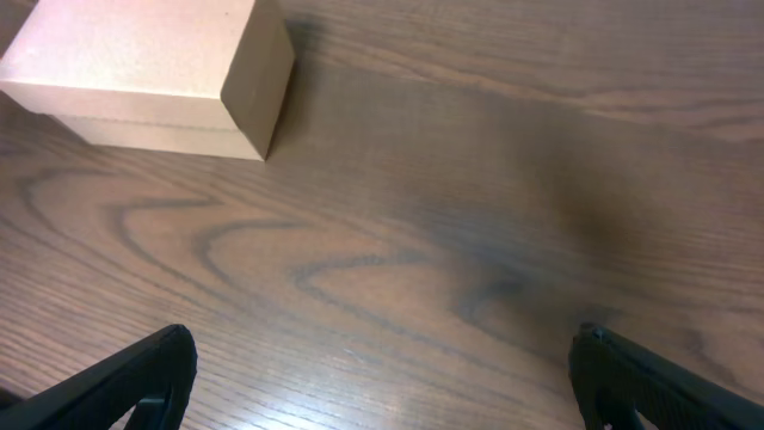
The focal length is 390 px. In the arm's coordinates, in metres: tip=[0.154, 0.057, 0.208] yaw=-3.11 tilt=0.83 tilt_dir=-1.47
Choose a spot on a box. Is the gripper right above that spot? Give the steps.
Box: at (158, 73)
Going straight down, the gripper lands at: (401, 371)
Offset right in the image ≈ -0.175 m
Offset up in the image ≈ 0.203 m
Image right, in the arm's axes = (cos(yaw), sin(yaw)) = (cos(-3.11), sin(-3.11)) = (-1.000, -0.032)
Image up, in the arm's axes = (-sin(yaw), cos(yaw)) = (0.032, -1.000)
Move = offset right · image right + offset up · image up = -0.175 · (-1.000, -0.032) + 0.203 · (0.032, -1.000) = (0.181, -0.197) m
New position = tip + move = (0.154, 0.057) + (0.181, -0.197) = (0.335, -0.140) m
Length of the move = √(0.181² + (-0.197)²) = 0.268 m
Lined up (within 0.02 m)? 0.268 ≥ 0.02, so no
